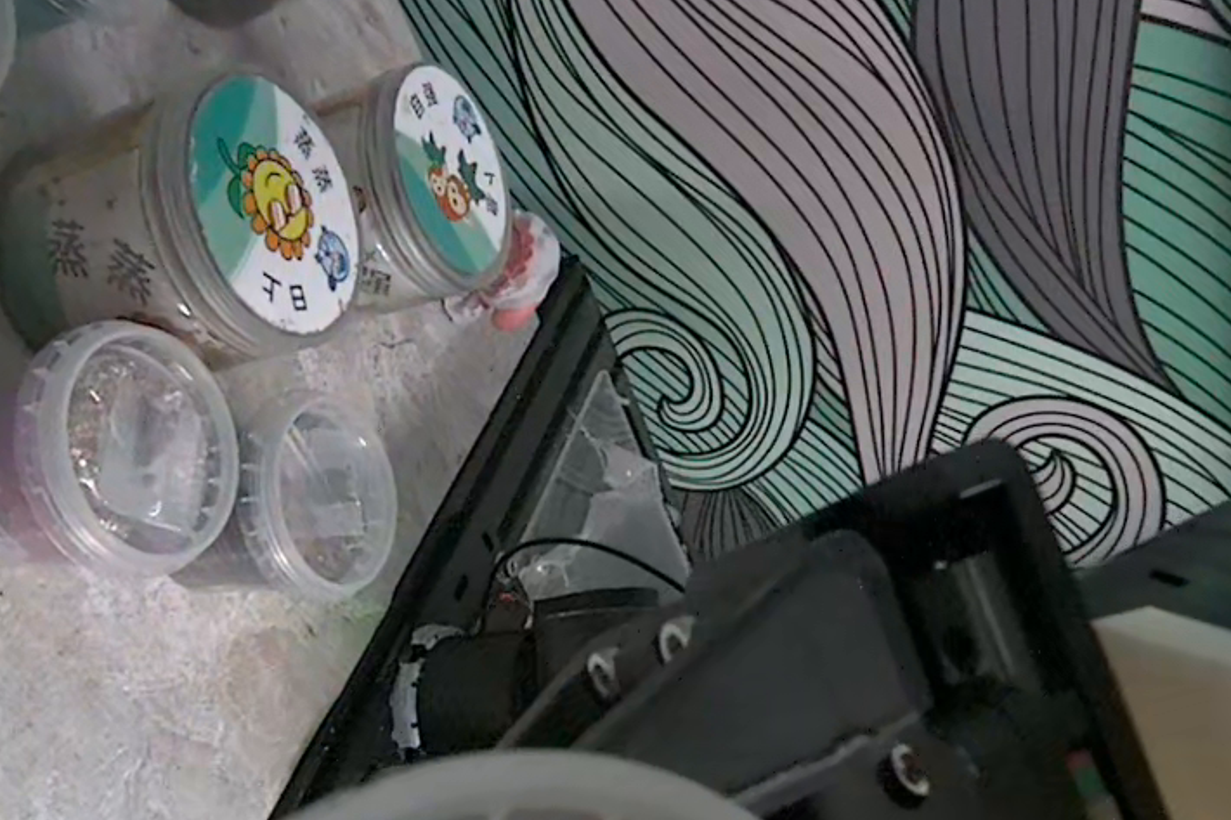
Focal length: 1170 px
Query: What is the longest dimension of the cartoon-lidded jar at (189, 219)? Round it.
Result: around 4 in
